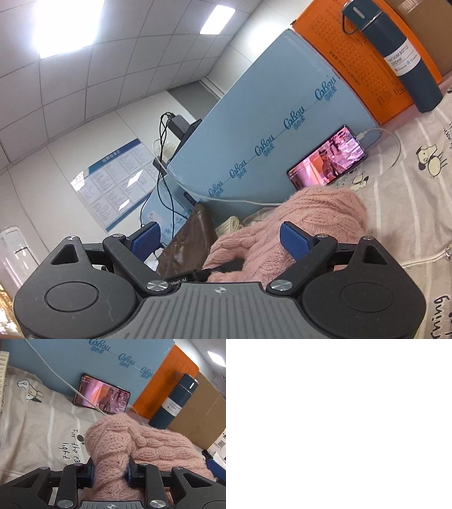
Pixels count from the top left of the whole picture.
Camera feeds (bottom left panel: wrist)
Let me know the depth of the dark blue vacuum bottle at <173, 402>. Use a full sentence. Measured from the camera, the dark blue vacuum bottle at <173, 402> is 502 mm away.
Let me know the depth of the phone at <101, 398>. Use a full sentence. Measured from the camera, the phone at <101, 398> is 387 mm away.
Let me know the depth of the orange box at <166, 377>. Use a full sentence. Measured from the camera, the orange box at <166, 377> is 529 mm away.
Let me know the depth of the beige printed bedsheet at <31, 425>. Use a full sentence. Measured from the camera, the beige printed bedsheet at <31, 425> is 196 mm away.
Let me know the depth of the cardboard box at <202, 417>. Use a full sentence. Measured from the camera, the cardboard box at <202, 417> is 672 mm away.
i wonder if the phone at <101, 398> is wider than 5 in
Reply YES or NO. NO
